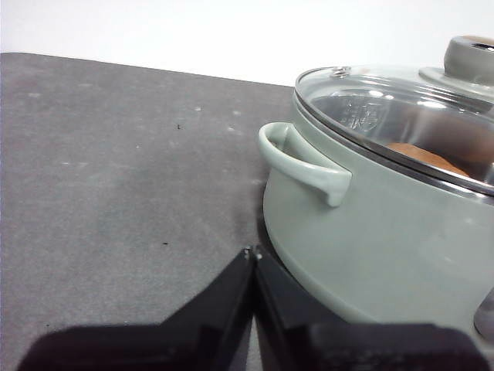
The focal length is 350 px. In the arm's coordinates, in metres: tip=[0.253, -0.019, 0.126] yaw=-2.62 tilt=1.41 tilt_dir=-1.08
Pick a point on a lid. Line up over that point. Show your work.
Lid: at (426, 119)
Going straight down, the gripper lands: below the picture
Offset right in the picture ≈ 0.164 m
Offset up in the picture ≈ 0.216 m
Picture right, in the arm's axes = (cos(yaw), sin(yaw)) = (cos(-2.62), sin(-2.62)) = (-0.867, -0.498)
Picture up, in the arm's axes = (-sin(yaw), cos(yaw)) = (0.498, -0.867)
Move = offset right × picture right + offset up × picture up = 0.164 × (-0.867, -0.498) + 0.216 × (0.498, -0.867) = (-0.035, -0.269) m
New position = tip + move = (0.253, -0.019) + (-0.035, -0.269) = (0.218, -0.288) m
Distance to move = √((-0.035)² + (-0.269)²) = 0.271 m
Already lined up (within 0.02 m)? 0.271 ≥ 0.02, so no
